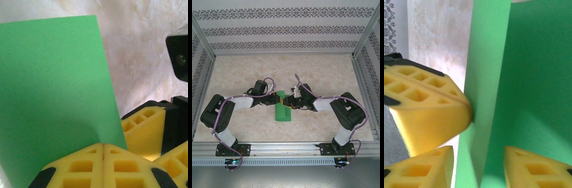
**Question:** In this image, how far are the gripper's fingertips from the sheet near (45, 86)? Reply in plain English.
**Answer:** My estimate: 5.1 centimetres.

